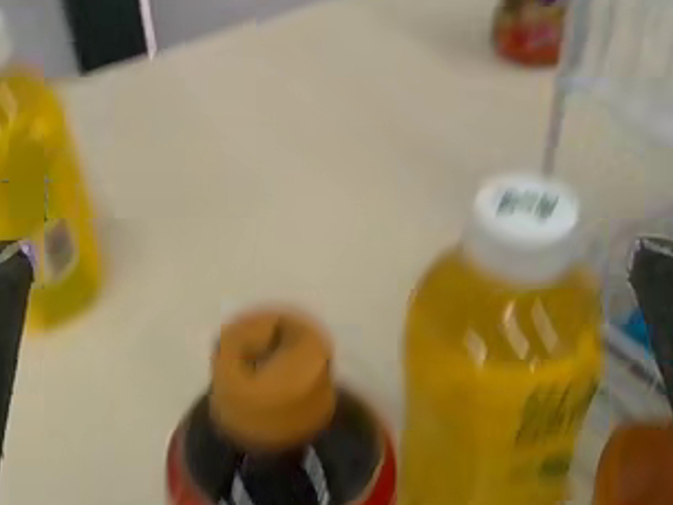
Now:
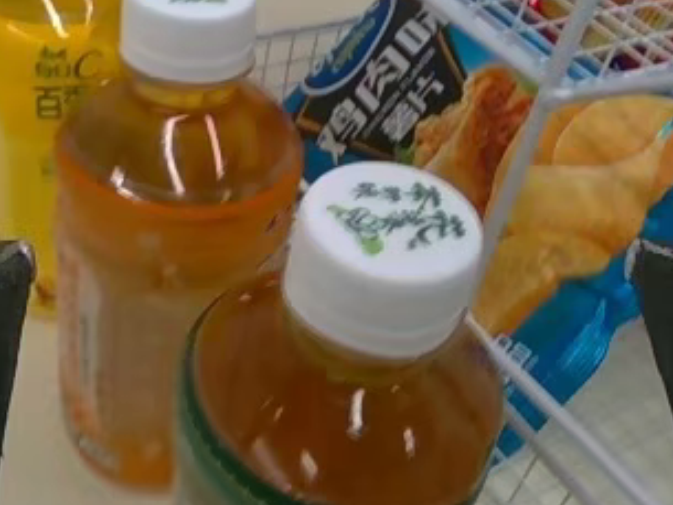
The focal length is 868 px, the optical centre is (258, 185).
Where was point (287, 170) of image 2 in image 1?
out of view
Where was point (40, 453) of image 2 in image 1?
out of view
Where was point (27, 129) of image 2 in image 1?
[501, 451]
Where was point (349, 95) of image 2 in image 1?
out of view
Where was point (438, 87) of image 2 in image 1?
out of view
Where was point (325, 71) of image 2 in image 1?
out of view
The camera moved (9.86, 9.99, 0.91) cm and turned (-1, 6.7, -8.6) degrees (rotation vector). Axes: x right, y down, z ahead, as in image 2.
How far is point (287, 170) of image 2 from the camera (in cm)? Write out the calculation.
Same point in image 1: out of view, so can't triangulate
Estimated depth ≈ 21.1 cm
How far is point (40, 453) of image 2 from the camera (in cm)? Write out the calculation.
Same point in image 1: out of view, so can't triangulate
Estimated depth ≈ 26.3 cm
